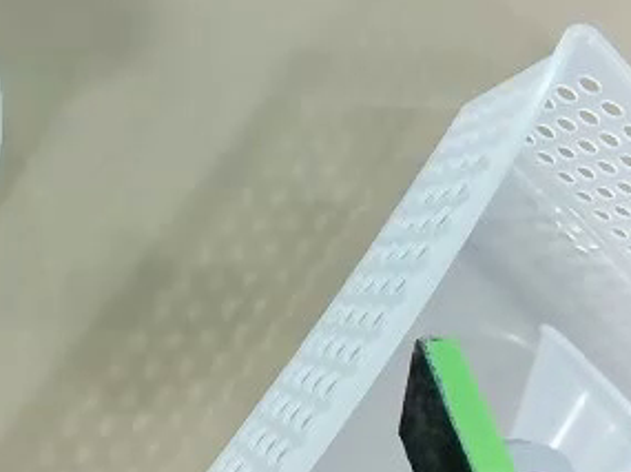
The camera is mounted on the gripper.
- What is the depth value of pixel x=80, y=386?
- 0.250 m
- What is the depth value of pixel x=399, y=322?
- 0.212 m
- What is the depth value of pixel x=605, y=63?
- 0.238 m
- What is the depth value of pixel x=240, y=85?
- 0.269 m
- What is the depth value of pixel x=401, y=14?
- 0.292 m
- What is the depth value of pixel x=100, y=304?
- 0.253 m
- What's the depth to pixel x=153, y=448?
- 0.259 m
